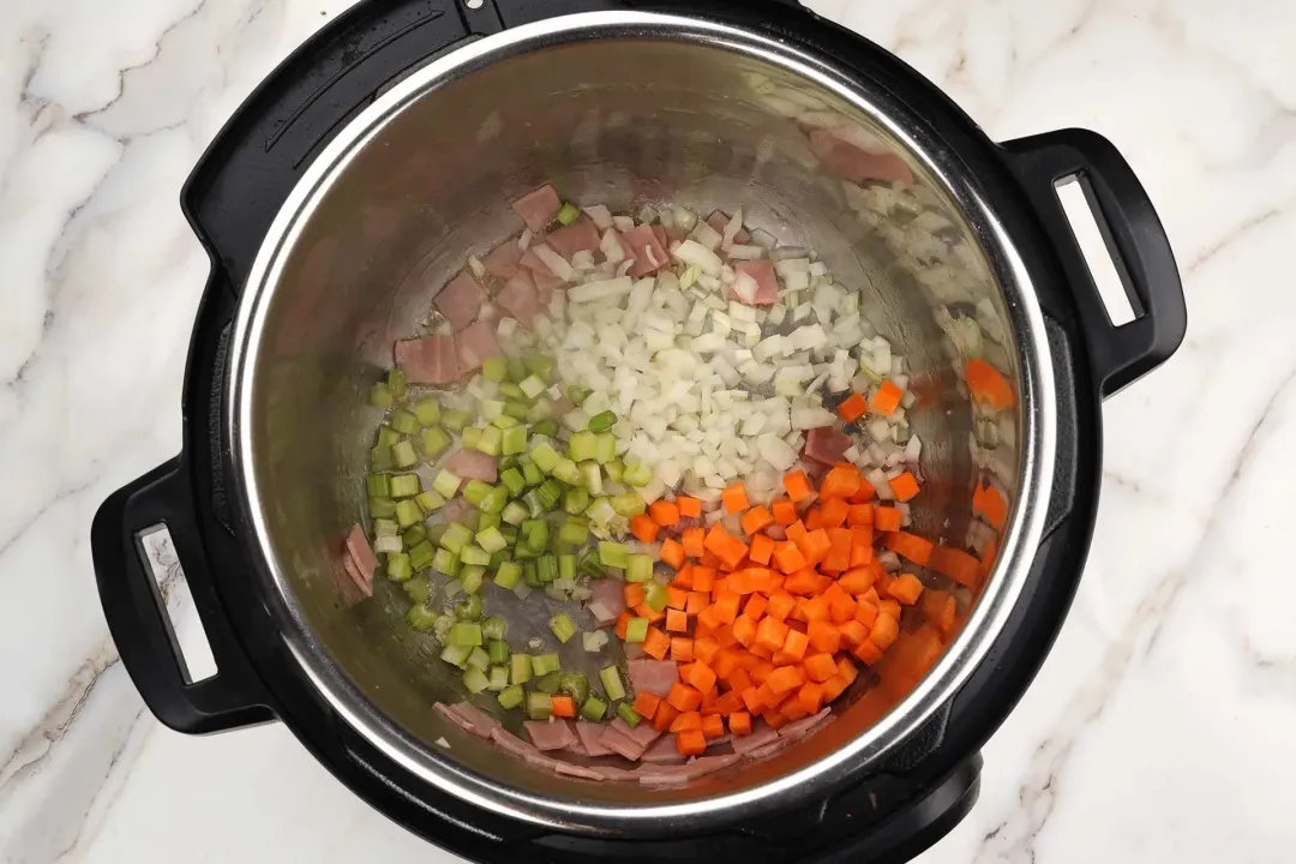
Query: Okay, and how long is the black handle grip located at (153, 619)?
Result: 73 mm
Query: How far away does the black handle grip located at (153, 619) sit from the point where this was shot?
Result: 345 mm
